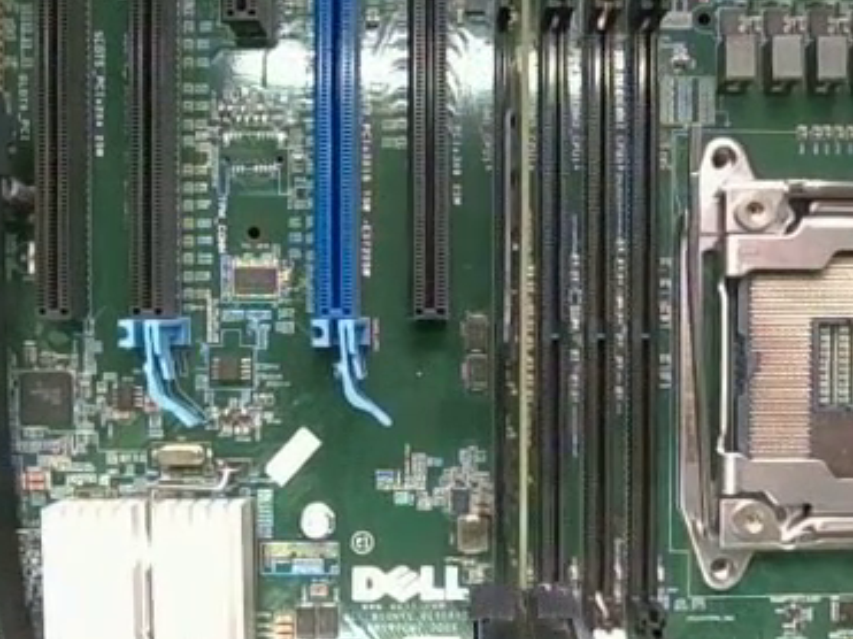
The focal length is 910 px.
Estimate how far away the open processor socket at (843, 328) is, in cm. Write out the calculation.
True size ≈ 8.3 cm
Edge pixels: (842, 183), (845, 549)
Size in the image = √((845 − 842)² + (549 − 183)²) = 366 px
Depth = focal length × true size / size in the image = 910 × 8.3 / 366 = 20.6 cm
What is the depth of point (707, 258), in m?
0.205
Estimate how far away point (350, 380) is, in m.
0.190
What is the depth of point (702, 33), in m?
0.207
